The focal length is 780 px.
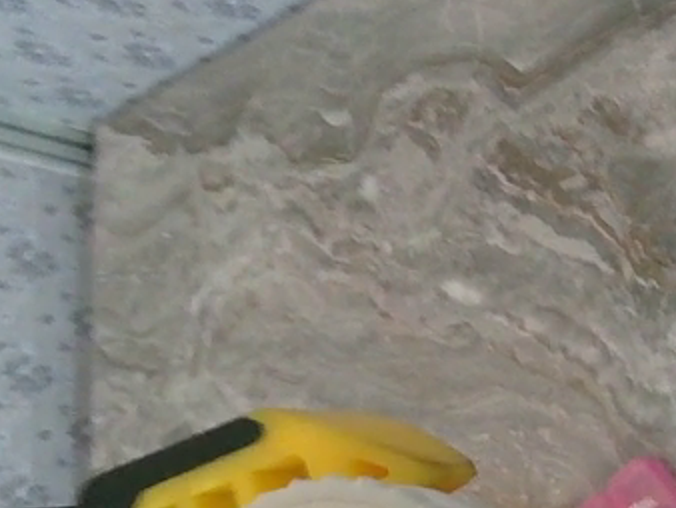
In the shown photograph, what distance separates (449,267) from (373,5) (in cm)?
21.3

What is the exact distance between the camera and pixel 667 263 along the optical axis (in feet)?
1.28

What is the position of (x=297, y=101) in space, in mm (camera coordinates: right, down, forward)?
(-30, -118, 623)

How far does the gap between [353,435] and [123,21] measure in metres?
0.60

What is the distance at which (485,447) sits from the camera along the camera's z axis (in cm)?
45.2

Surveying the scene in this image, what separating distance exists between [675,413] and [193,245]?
1.440 feet

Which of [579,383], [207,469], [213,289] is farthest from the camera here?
[213,289]

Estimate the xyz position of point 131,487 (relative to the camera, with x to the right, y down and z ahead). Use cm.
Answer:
(-3.8, 4.3, 14.7)

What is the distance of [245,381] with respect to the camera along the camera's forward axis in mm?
615

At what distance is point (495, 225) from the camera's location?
472 mm

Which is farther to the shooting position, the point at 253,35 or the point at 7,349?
the point at 7,349

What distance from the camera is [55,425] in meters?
0.81

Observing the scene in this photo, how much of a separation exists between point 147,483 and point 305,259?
0.45 m

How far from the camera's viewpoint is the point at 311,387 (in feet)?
1.85

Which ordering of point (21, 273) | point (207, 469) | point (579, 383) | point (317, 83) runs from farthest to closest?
point (21, 273), point (317, 83), point (579, 383), point (207, 469)

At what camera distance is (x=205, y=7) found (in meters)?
0.65

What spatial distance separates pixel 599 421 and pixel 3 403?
1.954ft

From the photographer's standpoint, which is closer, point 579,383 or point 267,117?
point 579,383

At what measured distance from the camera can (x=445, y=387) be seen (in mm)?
481

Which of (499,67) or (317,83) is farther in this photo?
(317,83)

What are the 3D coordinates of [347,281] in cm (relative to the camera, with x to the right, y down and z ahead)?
(0.8, 1.9, 55.5)

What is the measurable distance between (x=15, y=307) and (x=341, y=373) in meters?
0.42

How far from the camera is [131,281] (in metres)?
0.75
